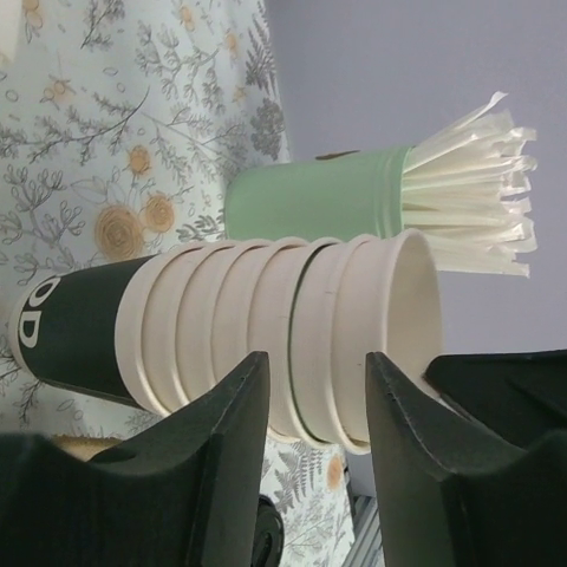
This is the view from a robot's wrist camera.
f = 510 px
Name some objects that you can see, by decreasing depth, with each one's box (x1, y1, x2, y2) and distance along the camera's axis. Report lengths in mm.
- green cup: [224, 146, 411, 241]; 388 mm
- paper cup stack: [9, 230, 442, 452]; 199 mm

